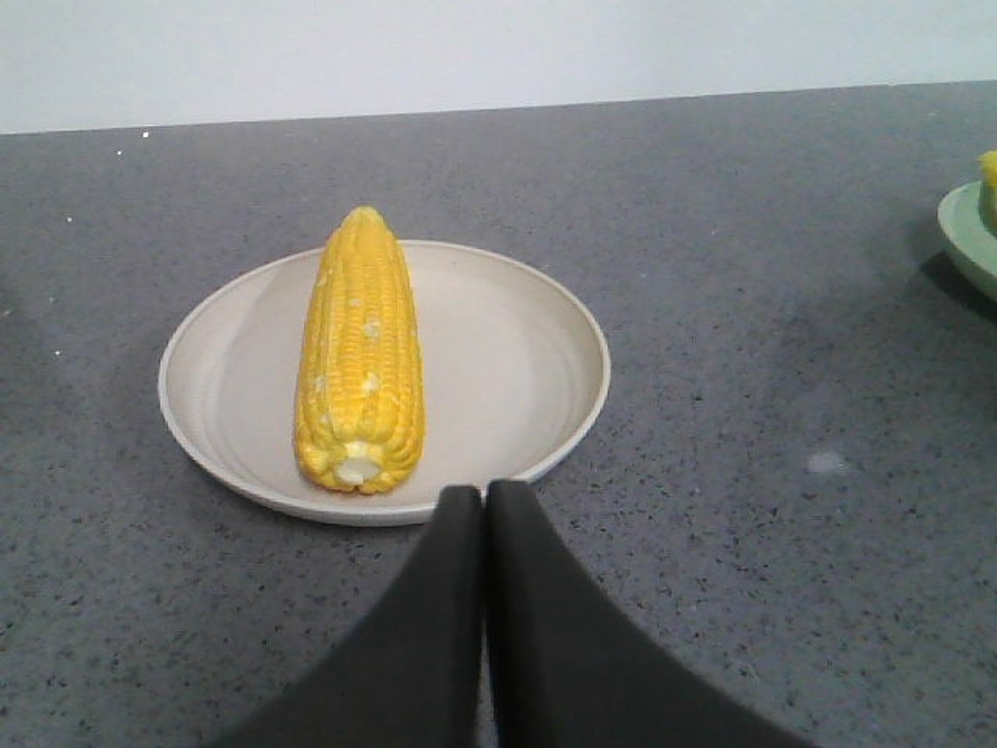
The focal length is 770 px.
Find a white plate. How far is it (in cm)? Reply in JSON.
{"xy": [514, 349], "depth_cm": 37.6}
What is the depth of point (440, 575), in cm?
9.1
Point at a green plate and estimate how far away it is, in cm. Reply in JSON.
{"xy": [960, 217], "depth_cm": 47.5}
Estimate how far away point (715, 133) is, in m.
0.635
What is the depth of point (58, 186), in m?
0.525
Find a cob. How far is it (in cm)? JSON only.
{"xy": [359, 401], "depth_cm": 28.6}
